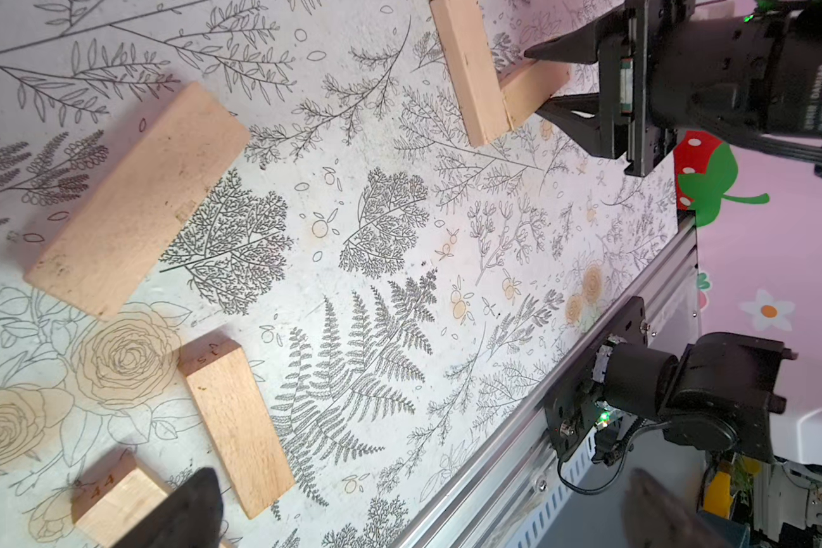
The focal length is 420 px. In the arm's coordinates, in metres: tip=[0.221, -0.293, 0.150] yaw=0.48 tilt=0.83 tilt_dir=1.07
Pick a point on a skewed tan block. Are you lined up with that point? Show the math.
Skewed tan block: at (136, 198)
Going straight down, the gripper lands at: (236, 356)
Error right in the picture: about -0.035 m
Error up in the picture: about 0.065 m
Picture right, in the arm's axes = (cos(yaw), sin(yaw)) = (cos(0.48), sin(0.48)) = (0.887, 0.462)
Picture up, in the arm's axes = (-sin(yaw), cos(yaw)) = (-0.462, 0.887)
Move = error right * picture right + error up * picture up = -0.035 * (0.887, 0.462) + 0.065 * (-0.462, 0.887) = (-0.061, 0.041) m
Target = tip + move = (0.221, -0.293) + (-0.061, 0.041) = (0.160, -0.252) m
Length of the move = sqrt((-0.061)^2 + 0.041^2) = 0.073 m
Lined up (within 0.02 m)? 0.073 >= 0.02, so no
